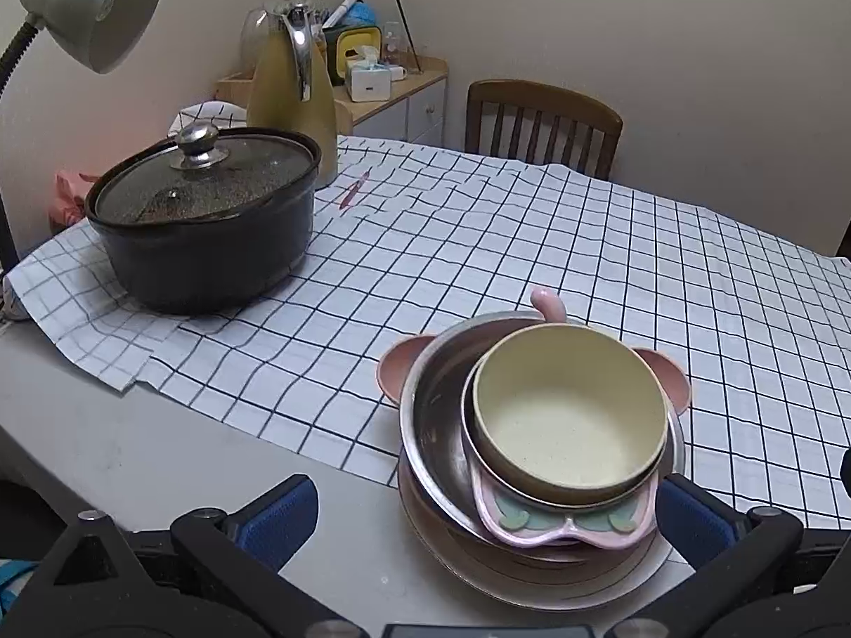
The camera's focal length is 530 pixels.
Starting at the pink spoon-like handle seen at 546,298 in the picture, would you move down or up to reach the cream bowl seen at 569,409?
down
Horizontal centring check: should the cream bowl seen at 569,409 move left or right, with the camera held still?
left
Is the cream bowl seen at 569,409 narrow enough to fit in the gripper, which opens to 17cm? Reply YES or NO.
YES
